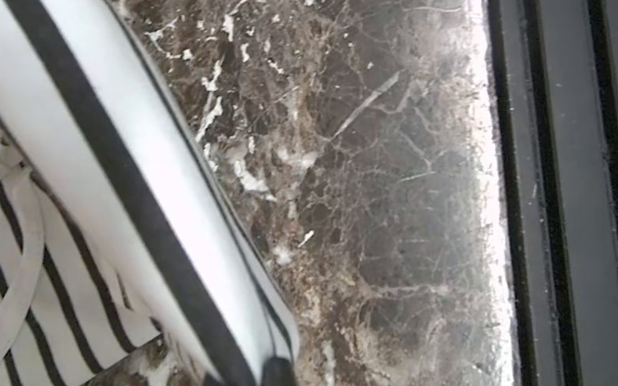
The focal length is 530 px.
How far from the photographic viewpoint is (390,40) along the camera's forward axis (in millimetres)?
261

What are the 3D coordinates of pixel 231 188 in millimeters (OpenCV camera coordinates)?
(-39, -3, 262)

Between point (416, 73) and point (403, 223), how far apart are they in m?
0.07

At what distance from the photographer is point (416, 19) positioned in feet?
0.86

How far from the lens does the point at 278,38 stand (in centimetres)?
26.1

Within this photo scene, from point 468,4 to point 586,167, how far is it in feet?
0.29

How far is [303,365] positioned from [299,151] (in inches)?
3.60

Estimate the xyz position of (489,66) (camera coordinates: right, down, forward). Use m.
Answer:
(0.086, -0.059, 0.261)

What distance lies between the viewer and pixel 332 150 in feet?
0.86

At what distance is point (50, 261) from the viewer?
0.26 meters

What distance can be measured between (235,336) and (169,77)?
19.7 centimetres

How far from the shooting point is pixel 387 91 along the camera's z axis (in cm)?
26.1

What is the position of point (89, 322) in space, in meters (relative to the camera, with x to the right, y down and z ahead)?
(-0.108, 0.057, 0.261)

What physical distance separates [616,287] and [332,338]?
0.412ft

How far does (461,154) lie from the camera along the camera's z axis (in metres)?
0.26

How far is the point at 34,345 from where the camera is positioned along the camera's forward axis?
26.0cm

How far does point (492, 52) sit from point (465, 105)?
0.03m

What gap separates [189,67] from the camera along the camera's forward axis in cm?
26.1
